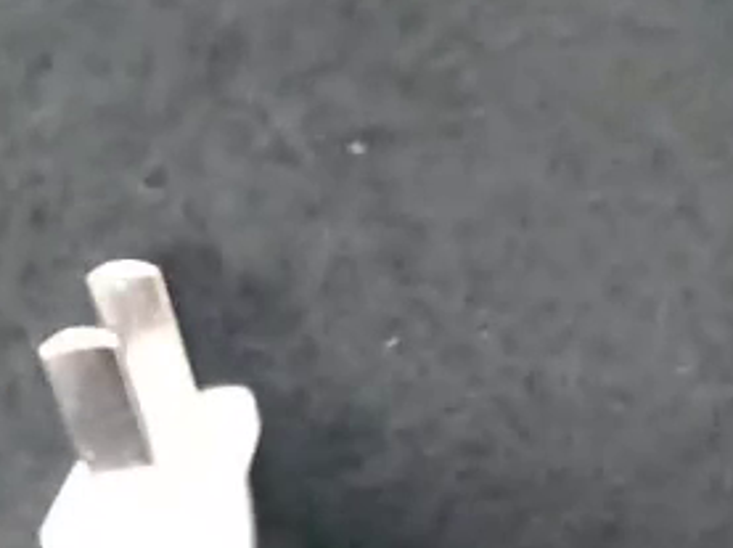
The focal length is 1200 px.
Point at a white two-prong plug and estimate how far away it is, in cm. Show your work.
Position in the image: (149, 520)
Edge pixels: (44, 547), (252, 535)
Size in pixels = √((252 − 44)² + (547 − 535)²) = 208 px
True size ≈ 1.9 cm
Depth = focal length × true size / size in pixels = 1200 × 1.9 / 208 = 11.0 cm
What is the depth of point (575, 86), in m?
0.097
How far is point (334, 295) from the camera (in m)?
0.106
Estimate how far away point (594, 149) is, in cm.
9.9
